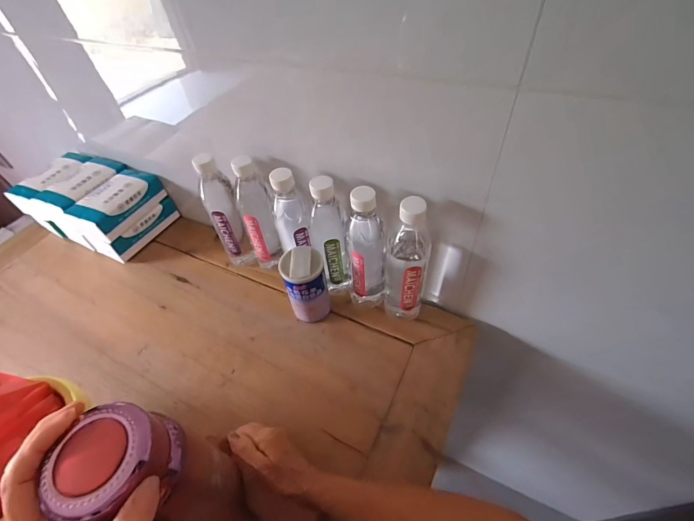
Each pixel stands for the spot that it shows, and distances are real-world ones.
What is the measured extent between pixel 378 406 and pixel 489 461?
760 millimetres

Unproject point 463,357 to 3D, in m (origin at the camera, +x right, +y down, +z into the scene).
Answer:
(0.174, 0.144, 0.521)

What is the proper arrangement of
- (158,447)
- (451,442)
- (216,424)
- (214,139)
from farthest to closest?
(451,442) → (214,139) → (216,424) → (158,447)

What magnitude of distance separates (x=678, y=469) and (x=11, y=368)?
46.90 inches

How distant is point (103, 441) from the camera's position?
22.0cm

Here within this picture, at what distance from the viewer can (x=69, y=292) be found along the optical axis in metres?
0.66

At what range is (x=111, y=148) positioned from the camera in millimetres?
774

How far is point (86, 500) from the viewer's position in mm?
200

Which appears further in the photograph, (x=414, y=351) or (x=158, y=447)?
(x=414, y=351)

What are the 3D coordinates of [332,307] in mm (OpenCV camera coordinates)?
(-24, 79, 590)

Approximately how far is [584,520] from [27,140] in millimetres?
2313

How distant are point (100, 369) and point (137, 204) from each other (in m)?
0.31

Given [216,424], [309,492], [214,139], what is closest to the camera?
[309,492]

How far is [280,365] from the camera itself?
21.22 inches

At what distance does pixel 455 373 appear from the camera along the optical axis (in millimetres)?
509

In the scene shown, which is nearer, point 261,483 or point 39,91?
point 261,483

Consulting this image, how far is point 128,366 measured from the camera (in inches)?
21.66

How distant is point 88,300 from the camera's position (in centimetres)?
64.4

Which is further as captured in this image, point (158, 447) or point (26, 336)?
point (26, 336)

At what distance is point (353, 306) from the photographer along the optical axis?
1.927 ft

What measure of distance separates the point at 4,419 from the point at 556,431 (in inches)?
36.35

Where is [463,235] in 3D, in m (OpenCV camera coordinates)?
(0.153, -0.033, 0.464)

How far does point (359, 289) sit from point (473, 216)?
0.20 meters
